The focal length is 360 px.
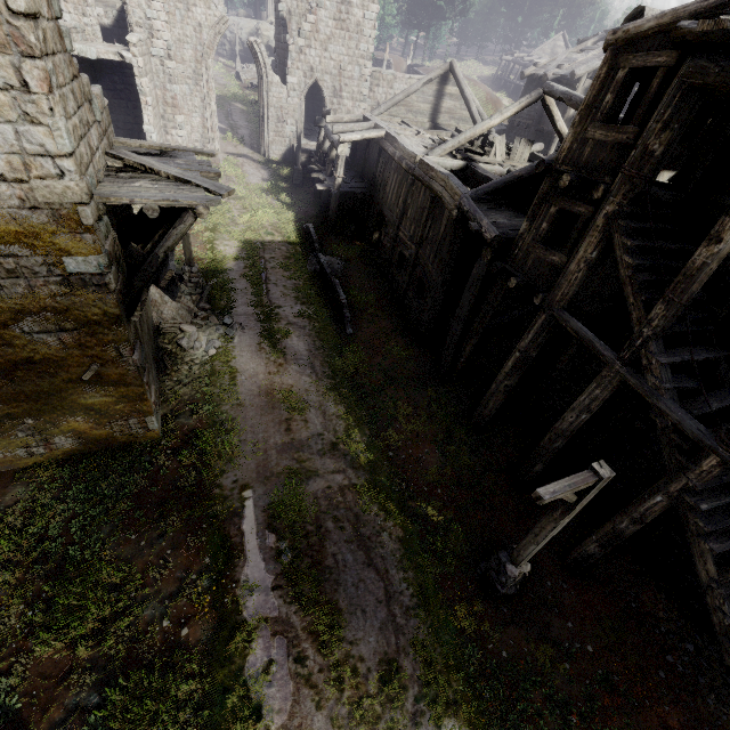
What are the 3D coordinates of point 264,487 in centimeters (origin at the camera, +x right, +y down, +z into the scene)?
(-272, 330, 982)

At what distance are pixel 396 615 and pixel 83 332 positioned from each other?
918 cm

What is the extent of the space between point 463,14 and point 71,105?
63.9 m

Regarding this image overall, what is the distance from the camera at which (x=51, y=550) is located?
8.15m

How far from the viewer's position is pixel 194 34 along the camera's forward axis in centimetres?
2267

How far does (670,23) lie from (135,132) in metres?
29.0

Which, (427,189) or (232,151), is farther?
(232,151)

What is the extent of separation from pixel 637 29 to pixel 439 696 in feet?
46.0

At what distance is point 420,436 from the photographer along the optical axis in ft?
39.9

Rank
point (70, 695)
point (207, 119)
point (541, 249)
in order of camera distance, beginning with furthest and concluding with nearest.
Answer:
point (207, 119) > point (541, 249) > point (70, 695)

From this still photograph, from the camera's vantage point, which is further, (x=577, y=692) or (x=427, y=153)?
(x=427, y=153)

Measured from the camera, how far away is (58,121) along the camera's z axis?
561 centimetres

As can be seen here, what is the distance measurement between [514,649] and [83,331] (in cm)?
1172

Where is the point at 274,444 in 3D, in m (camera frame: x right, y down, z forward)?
(-2.70, 2.36, 10.85)

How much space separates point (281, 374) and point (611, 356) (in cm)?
974

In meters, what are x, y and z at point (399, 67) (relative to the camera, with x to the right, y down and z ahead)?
(4.52, -38.64, 47.47)

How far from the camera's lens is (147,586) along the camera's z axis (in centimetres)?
804

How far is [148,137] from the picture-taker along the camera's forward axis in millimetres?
20922

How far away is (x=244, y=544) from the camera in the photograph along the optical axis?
8.74 metres

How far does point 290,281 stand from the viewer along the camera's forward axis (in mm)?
17203

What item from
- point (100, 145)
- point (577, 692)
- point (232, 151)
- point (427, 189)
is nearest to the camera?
point (577, 692)

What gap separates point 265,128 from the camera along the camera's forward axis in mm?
26828

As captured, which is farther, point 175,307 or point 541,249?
point 175,307
